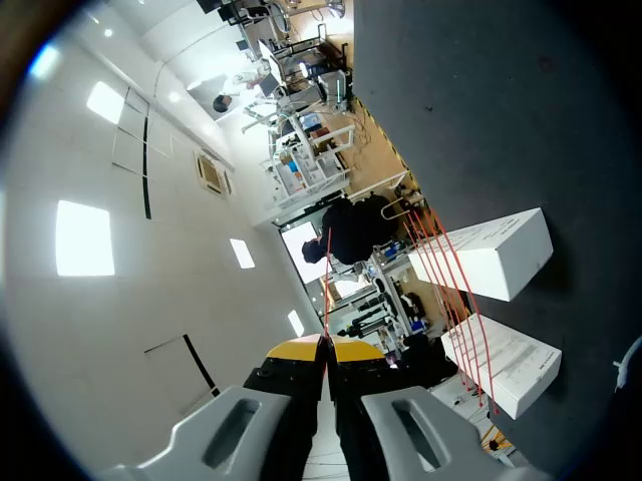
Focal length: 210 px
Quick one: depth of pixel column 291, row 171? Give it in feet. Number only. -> 15.1
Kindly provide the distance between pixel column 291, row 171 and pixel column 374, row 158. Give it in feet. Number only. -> 8.2
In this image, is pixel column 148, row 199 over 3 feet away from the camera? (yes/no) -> Yes
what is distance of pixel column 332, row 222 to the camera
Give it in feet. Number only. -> 5.2
